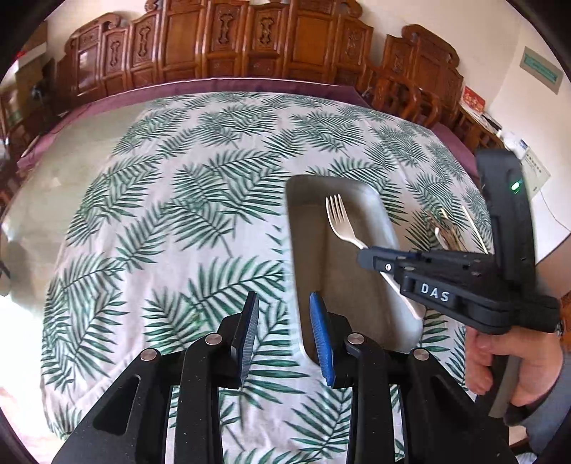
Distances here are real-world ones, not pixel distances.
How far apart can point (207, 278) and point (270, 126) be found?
1.107 ft

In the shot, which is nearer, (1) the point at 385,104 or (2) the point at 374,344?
(2) the point at 374,344

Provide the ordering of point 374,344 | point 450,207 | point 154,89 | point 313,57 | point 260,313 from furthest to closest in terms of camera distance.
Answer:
point 313,57 → point 154,89 → point 450,207 → point 260,313 → point 374,344

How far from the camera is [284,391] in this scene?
17.4 centimetres

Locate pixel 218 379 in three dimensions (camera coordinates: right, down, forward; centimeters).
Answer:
(-2.6, 5.3, 7.0)

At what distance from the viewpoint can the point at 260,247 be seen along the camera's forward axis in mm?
255

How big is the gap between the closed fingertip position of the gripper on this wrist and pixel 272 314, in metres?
0.093

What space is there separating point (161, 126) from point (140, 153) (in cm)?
10.5

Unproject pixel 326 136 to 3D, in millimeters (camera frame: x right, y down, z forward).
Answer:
(87, -223, 417)

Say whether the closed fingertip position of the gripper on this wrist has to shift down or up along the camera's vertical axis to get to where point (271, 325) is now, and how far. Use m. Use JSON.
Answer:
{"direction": "down", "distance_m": 0.048}

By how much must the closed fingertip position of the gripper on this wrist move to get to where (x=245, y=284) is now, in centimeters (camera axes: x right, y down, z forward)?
(-4.2, 0.9, 9.7)

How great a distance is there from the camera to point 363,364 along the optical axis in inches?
2.68

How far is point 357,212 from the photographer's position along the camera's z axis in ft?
0.972

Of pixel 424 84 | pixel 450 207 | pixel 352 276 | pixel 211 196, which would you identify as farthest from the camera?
pixel 424 84

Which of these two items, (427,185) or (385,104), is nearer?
(427,185)

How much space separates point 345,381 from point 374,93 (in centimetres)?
122.8

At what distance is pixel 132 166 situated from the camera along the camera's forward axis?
302 mm

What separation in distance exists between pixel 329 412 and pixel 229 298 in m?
0.157

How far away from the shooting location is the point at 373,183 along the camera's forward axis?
348 millimetres

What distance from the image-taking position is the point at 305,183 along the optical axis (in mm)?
260

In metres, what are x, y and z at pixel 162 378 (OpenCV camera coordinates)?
(-0.048, 0.053, 0.063)

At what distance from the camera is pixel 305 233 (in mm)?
271

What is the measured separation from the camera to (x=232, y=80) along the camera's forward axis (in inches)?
33.74

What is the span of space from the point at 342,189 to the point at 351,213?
0.044m

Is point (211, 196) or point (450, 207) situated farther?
point (450, 207)

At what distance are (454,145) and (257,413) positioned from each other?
1.388 metres

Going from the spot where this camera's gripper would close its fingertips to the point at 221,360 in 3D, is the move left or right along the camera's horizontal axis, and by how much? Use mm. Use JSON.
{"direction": "left", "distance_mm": 25}
